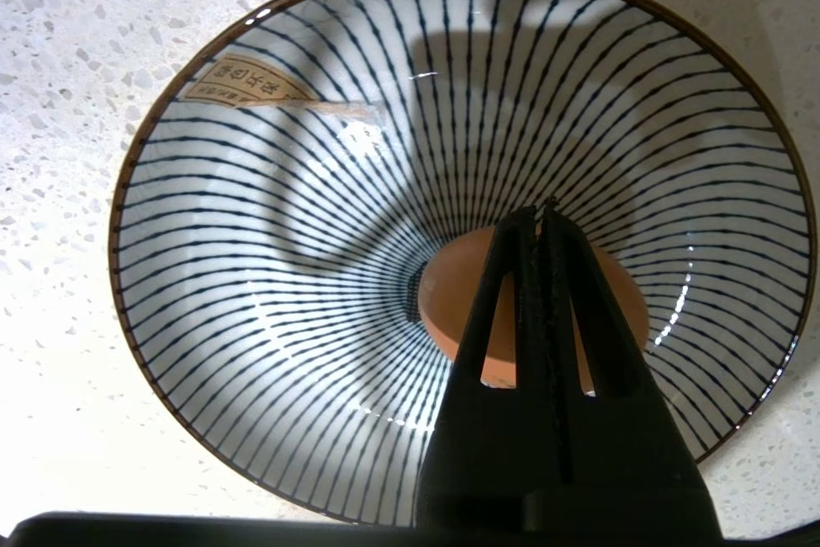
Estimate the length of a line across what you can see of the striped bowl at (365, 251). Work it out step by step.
True span ≈ 17.6 cm
Edge pixels: (116, 306), (795, 157)
Span in the image = √((795 − 116)² + (306 − 157)²) = 695 px
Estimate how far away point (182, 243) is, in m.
0.150
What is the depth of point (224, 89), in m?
0.132
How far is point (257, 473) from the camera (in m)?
0.175
